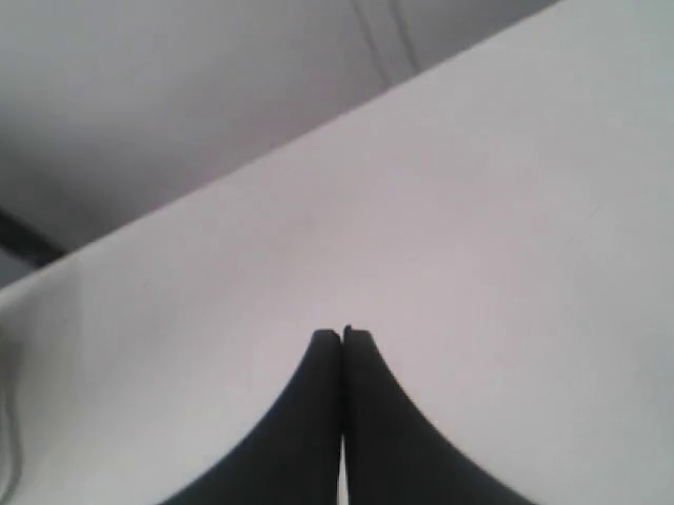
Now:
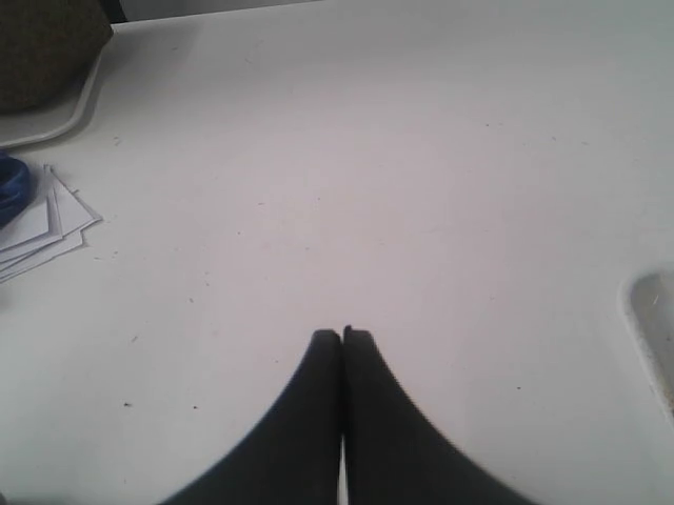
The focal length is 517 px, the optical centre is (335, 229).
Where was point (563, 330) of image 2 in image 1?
out of view
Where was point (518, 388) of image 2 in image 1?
out of view
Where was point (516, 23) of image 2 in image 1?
[385, 172]
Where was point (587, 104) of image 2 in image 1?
[484, 286]
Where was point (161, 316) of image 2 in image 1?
out of view
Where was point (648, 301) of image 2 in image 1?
out of view
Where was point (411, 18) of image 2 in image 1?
[284, 192]
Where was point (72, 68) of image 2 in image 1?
out of view
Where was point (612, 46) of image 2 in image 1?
[484, 183]
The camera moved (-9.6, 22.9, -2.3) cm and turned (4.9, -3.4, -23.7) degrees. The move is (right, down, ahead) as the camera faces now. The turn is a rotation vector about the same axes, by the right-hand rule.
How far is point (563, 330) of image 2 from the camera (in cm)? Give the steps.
Same point in image 1: out of view, so can't triangulate
Depth by eye ≈ 27.2 cm
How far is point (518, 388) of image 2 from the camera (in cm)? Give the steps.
Same point in image 1: out of view, so can't triangulate
Depth by eye ≈ 25.1 cm
